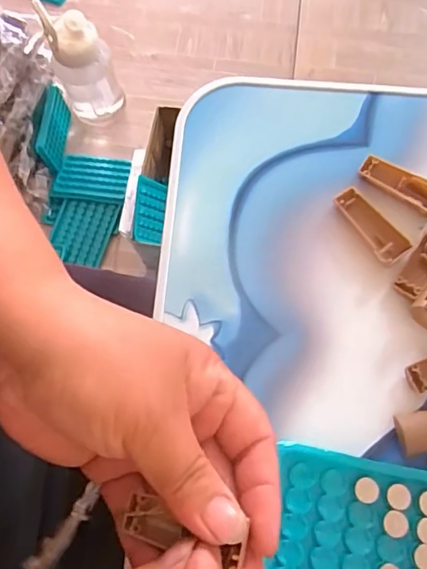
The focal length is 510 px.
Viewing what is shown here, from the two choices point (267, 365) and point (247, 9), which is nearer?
point (267, 365)

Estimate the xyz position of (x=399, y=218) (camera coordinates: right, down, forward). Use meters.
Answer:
(0.109, -0.039, 0.294)

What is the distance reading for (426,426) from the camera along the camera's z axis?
10.20 inches

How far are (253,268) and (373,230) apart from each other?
7.2cm

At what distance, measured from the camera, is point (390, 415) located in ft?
0.874

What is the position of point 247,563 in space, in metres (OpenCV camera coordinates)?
(0.013, 0.106, 0.202)

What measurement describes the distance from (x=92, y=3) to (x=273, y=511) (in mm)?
1052

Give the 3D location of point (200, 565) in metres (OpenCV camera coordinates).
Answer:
(-0.004, 0.097, 0.185)

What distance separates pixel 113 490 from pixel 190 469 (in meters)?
0.050

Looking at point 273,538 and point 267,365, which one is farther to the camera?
point 267,365

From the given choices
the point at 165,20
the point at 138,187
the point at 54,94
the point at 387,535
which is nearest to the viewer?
the point at 387,535

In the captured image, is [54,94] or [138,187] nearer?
[138,187]

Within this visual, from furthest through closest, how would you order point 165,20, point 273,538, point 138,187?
point 165,20 → point 138,187 → point 273,538

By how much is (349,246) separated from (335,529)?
0.145m

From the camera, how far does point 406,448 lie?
0.841 feet

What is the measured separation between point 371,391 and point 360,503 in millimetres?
54

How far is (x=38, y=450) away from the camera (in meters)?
0.217

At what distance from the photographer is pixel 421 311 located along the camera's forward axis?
274mm

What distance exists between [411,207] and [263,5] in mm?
840

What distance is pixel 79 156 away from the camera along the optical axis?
2.960 feet

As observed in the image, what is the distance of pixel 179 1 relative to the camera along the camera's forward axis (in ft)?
3.216

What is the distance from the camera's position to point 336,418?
0.864 ft

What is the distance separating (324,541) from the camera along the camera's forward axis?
250 mm
